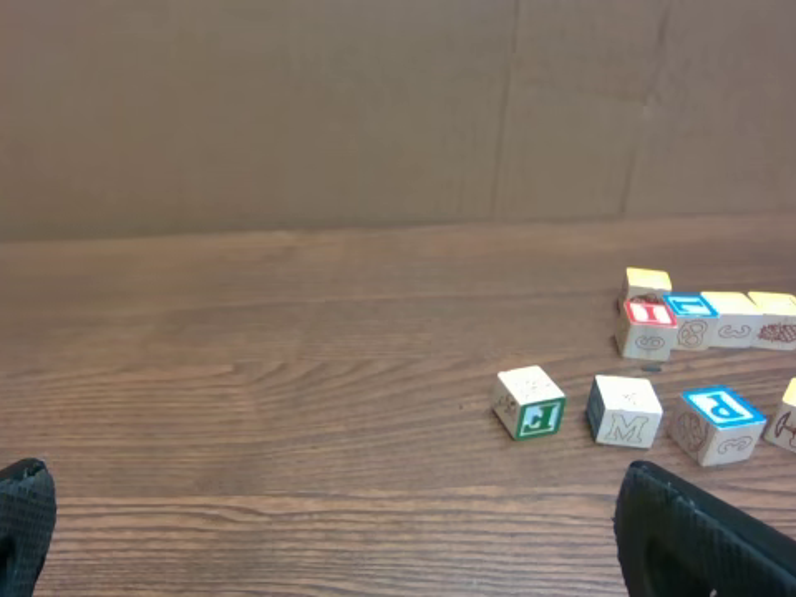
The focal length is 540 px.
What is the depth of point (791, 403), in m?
0.296
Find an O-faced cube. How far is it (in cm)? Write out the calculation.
Pixel: (529, 397)
Endpoints: (495, 409), (563, 395)
Span in pixels = sqrt((563 - 495)**2 + (409 - 395)**2) = 69 px
True span ~ 4.1 cm
Depth = focal length * true span / span in pixels = 540 * 4.1 / 69 = 32.1 cm
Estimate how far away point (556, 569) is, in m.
0.251
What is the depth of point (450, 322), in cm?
43.6
